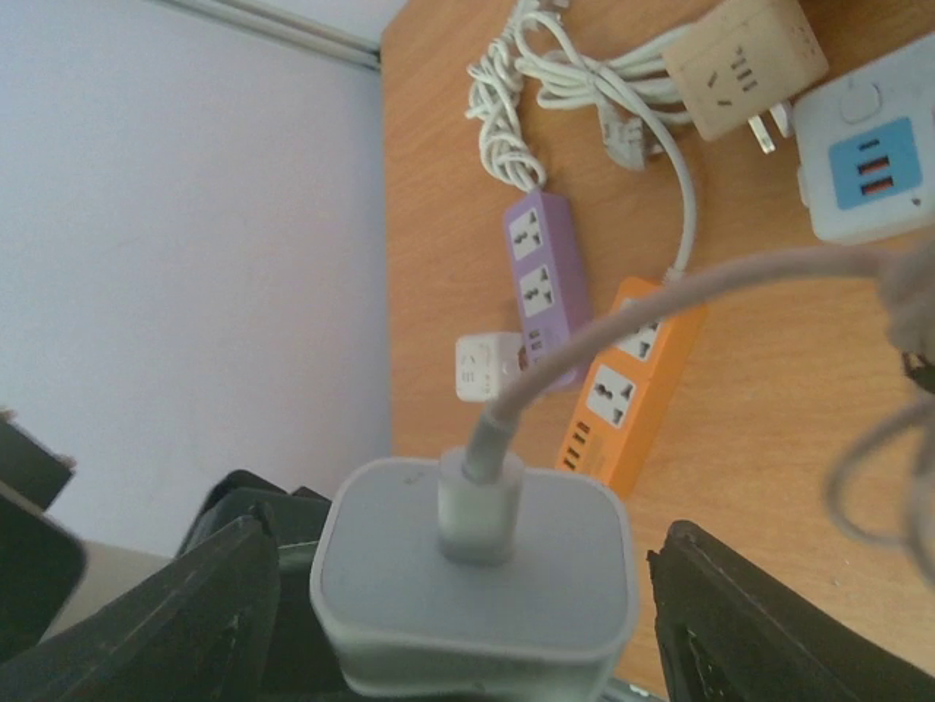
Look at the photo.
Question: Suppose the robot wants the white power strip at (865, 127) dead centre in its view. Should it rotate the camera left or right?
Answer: Right.

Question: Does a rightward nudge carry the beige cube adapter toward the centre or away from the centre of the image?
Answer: Away from the centre.

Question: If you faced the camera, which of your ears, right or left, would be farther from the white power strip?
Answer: Right.

